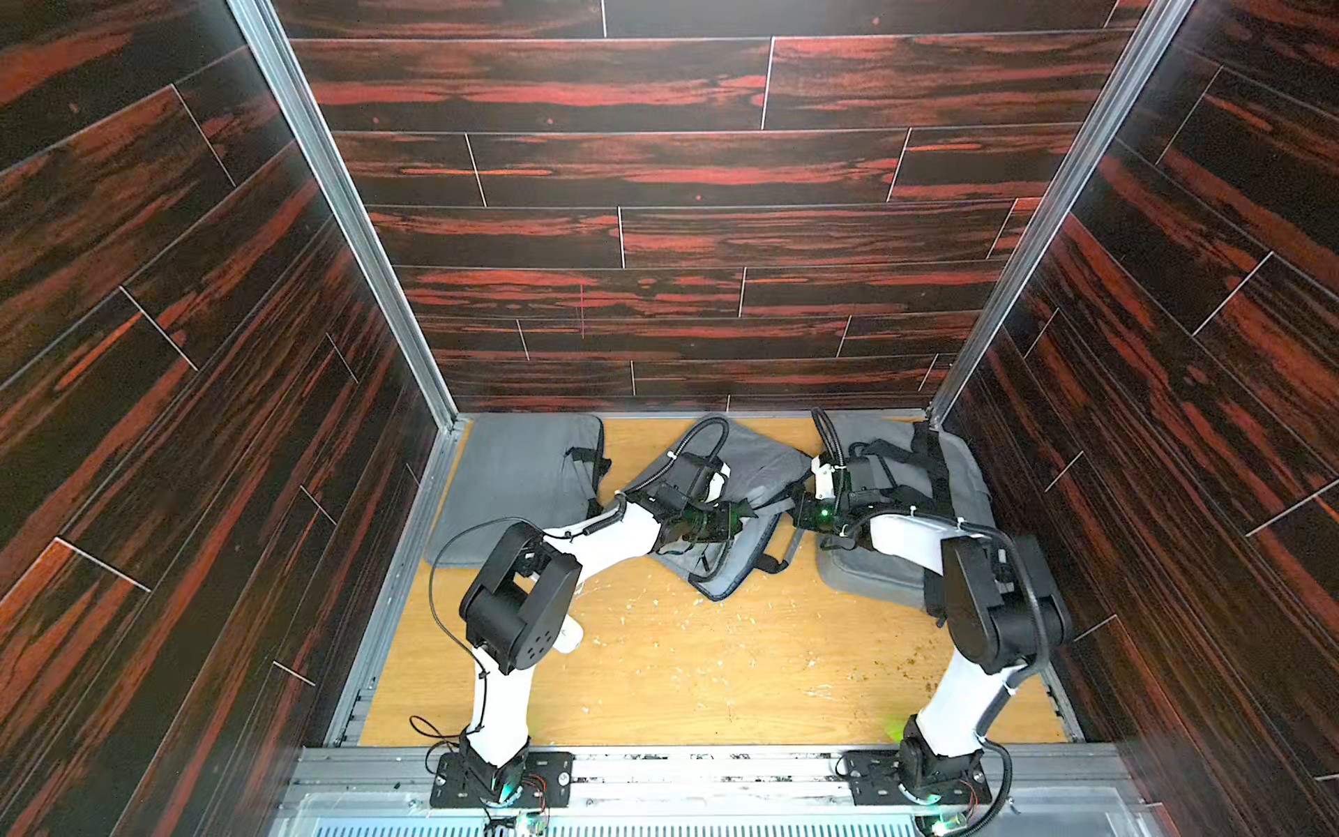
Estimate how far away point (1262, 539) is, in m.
0.572
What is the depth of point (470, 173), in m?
0.820
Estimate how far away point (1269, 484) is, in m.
0.567
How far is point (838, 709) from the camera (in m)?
0.817
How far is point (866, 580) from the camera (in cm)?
89.3
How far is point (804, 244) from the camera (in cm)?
91.0
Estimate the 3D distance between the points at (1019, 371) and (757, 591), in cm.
64.7
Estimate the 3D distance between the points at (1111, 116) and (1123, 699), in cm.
86.2
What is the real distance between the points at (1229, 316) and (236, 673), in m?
1.290
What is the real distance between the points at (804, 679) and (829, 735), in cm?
8.7
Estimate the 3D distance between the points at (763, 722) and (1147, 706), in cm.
53.2
